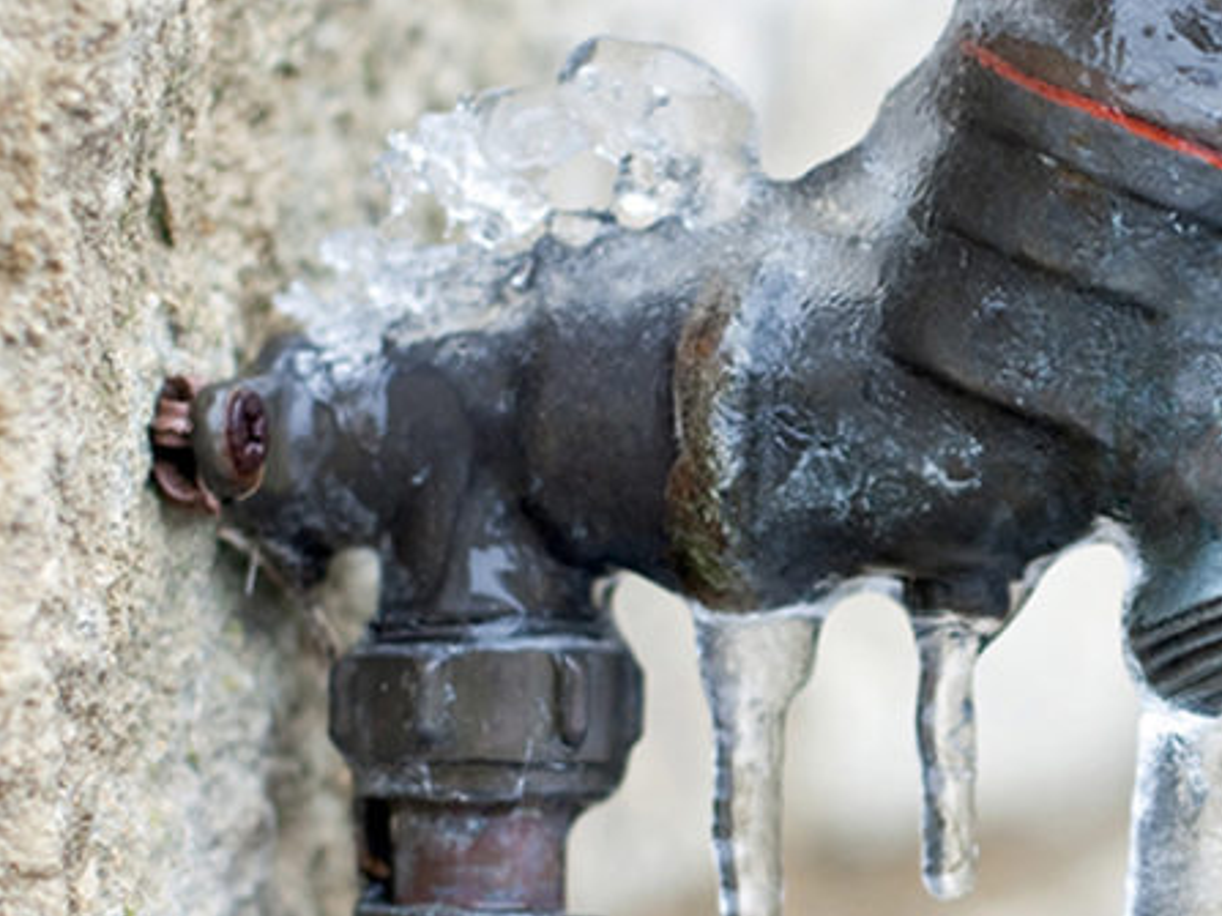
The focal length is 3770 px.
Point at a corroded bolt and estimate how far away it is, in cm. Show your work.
Position in the image: (179, 447)
Edges: (168, 375), (187, 507)
Size in pixels = sqrt((187 - 168)^2 + (507 - 375)^2) = 133 px
Actual size: about 1.3 cm
Distance from the camera = focal length * actual size / size in pixels = 3770 * 1.3 / 133 = 36.8 cm
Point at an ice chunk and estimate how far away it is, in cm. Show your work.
Position in the image: (528, 192)
Edges: (288, 313), (731, 88)
Size in pixels = sqrt((731 - 288)^2 + (313 - 88)^2) = 497 px
Actual size: about 5.2 cm
Distance from the camera = focal length * actual size / size in pixels = 3770 * 5.2 / 497 = 39.4 cm
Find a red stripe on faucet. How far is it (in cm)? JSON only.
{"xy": [1138, 124], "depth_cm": 35.2}
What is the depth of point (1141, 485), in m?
0.36
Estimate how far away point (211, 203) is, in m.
0.39
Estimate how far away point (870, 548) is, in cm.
37.5
